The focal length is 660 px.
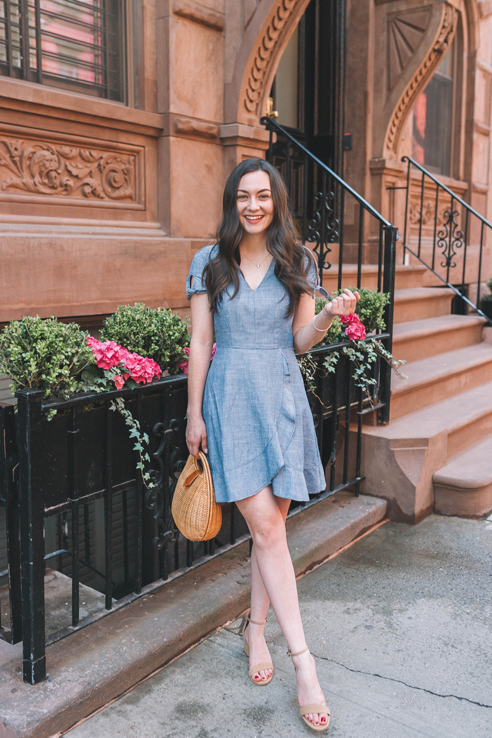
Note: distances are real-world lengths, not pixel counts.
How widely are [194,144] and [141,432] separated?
2.72m

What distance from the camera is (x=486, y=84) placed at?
31.0 ft

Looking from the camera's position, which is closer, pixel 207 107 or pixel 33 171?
pixel 33 171

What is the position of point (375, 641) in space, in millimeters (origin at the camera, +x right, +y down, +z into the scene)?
(568, 1195, 2885)

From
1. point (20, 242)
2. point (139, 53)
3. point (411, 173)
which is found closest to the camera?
point (20, 242)

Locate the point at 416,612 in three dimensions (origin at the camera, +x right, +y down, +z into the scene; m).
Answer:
(0.81, 1.16, 3.13)

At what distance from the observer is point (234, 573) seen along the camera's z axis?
3295 mm

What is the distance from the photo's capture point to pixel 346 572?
352cm

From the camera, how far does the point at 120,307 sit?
3.03 metres

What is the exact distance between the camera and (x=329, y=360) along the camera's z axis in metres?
3.80

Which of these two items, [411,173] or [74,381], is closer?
[74,381]

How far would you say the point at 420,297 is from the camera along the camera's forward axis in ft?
21.0

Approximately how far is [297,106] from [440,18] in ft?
5.86

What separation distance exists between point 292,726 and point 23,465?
4.40ft

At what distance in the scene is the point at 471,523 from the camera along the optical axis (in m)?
4.18

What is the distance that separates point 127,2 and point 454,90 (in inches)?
235

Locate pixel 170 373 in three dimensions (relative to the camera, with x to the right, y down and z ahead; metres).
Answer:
(-0.36, 0.02, 3.12)

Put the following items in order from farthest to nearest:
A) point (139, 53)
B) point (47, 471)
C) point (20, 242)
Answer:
point (139, 53) > point (20, 242) > point (47, 471)

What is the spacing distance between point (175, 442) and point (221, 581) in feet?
2.58

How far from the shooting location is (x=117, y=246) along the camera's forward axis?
4.22 metres

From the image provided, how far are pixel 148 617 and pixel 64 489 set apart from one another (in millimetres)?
783

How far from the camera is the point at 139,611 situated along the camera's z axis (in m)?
2.92

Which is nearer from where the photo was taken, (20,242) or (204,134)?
(20,242)
